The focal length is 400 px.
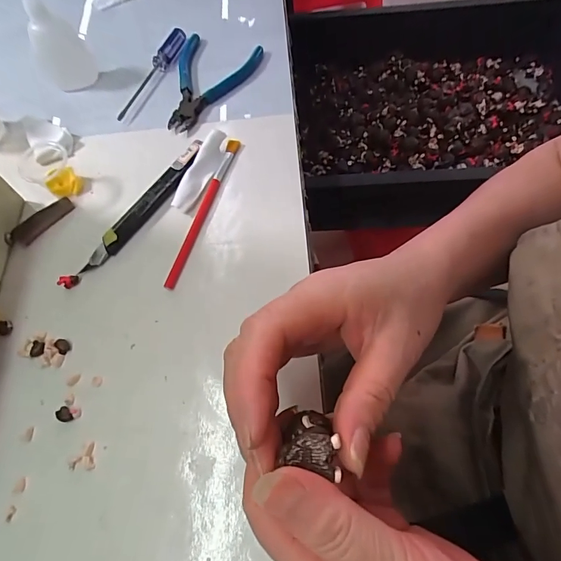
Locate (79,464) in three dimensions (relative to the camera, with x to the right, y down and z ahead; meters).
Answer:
(-0.122, 0.112, 0.245)

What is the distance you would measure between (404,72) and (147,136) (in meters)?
0.532

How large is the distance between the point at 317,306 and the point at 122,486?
0.171m

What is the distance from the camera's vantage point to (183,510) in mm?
232

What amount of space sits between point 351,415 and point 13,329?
0.838 ft

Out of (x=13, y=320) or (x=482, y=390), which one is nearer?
(x=13, y=320)

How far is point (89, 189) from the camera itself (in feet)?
1.137

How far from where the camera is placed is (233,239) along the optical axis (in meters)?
0.310

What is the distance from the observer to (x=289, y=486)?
0.135 meters

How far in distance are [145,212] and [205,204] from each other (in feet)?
0.154

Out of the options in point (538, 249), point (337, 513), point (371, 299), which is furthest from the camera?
point (538, 249)

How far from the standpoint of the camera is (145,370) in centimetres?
27.1

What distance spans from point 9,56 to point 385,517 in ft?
2.462

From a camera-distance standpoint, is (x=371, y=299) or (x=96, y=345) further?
(x=96, y=345)

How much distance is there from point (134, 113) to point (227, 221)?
0.499ft

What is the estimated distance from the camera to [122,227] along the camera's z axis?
31.3 cm

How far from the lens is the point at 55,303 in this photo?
296 mm

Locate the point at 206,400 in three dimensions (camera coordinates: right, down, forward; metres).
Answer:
(-0.047, 0.076, 0.258)

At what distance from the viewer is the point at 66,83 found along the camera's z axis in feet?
1.320

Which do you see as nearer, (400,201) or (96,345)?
(96,345)

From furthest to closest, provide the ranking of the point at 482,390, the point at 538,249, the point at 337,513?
the point at 482,390 → the point at 538,249 → the point at 337,513

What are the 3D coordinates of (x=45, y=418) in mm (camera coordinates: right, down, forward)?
(-151, 88, 260)

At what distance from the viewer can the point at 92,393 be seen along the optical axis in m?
0.264
